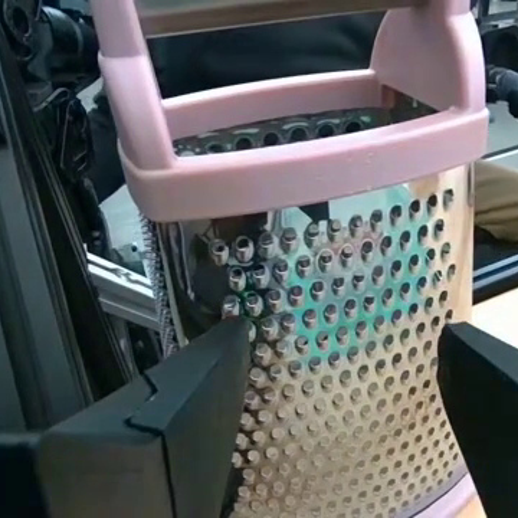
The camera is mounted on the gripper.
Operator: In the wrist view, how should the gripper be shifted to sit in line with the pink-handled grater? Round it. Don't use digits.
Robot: Right by zero centimetres, up by four centimetres
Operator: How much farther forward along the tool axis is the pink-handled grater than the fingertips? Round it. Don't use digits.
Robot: Three centimetres
